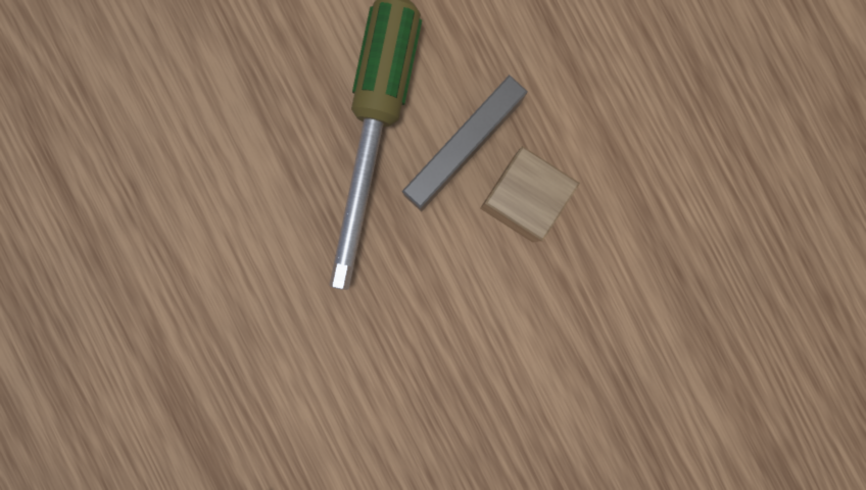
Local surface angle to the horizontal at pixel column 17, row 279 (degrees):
0°
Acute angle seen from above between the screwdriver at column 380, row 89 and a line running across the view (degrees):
78°
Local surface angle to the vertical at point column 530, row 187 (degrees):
90°
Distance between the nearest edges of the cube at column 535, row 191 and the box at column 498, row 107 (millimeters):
13 millimetres
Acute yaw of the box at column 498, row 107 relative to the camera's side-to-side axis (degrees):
47°
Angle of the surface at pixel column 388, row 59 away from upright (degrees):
82°
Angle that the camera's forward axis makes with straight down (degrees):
1°
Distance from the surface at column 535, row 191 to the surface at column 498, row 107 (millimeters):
37 millimetres
